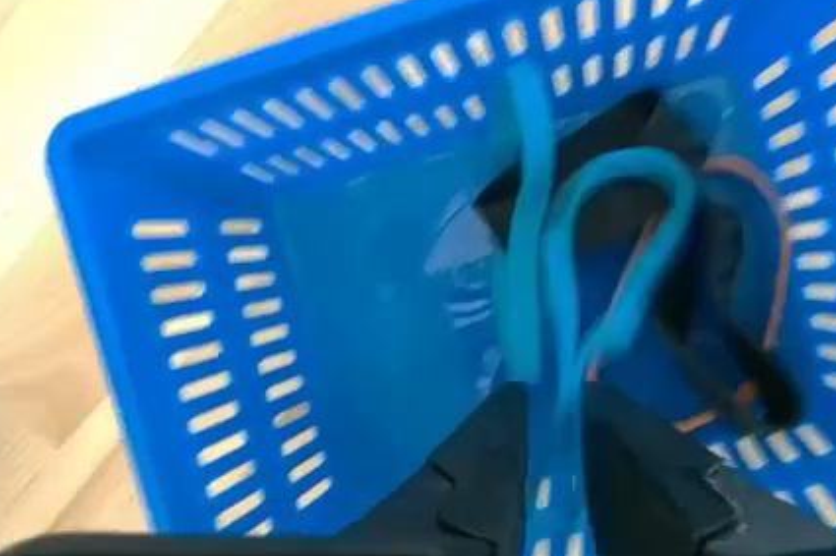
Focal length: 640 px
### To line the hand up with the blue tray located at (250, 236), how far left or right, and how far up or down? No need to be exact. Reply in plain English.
Just 7 cm to the left and 2 cm up.

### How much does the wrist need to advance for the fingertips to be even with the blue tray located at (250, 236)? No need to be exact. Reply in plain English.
Still 6 cm.

